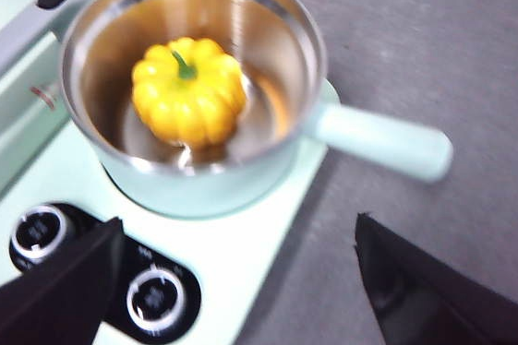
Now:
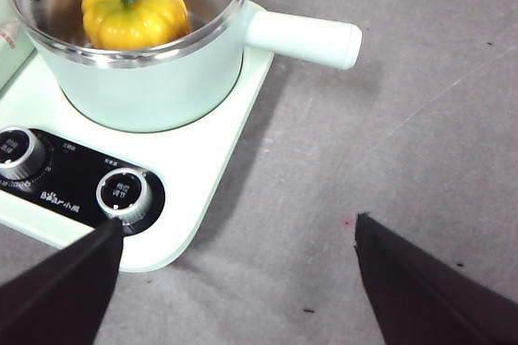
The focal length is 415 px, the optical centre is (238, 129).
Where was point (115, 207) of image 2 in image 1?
[146, 316]
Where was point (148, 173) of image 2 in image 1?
[185, 274]
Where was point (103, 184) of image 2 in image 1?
[136, 289]
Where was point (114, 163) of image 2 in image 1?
[150, 256]
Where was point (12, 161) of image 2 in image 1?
[39, 248]
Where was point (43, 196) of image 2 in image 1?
hidden
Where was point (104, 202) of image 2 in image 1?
[135, 310]
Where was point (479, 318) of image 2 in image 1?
on the gripper
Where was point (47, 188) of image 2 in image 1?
hidden
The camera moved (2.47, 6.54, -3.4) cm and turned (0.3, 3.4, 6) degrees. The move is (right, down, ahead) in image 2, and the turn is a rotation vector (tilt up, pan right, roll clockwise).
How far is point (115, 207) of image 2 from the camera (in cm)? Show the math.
Same point in image 1: (146, 316)
Lens distortion: small
Without the rotation = (146, 316) rotated by (-0.3, -3.4, -6) degrees = (140, 331)
Parallax in y = 331 − 207 = 124 px
Pixels from centre = 331 − 129 = 202 px
Depth = (focal length × move down − pixels from centre × move ahead) / parallax = (415 × 6.54 − 202 × (-3.4)) / 124 = (2714.1 − (-686.8)) / 124 = 3400.9 / 124 = 27.4 cm
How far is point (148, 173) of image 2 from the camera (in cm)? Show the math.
Same point in image 1: (185, 274)
Lens distortion: small
Without the rotation = (185, 274) rotated by (-0.3, -3.4, -6) degrees = (175, 284)
Parallax in y = 284 − 173 = 111 px
Pixels from centre = 284 − 129 = 155 px
Depth = (focal length × move down − pixels from centre × move ahead) / parallax = (415 × 6.54 − 155 × (-3.4)) / 111 = (2714.1 − (-527)) / 111 = 3241.1 / 111 = 29.2 cm
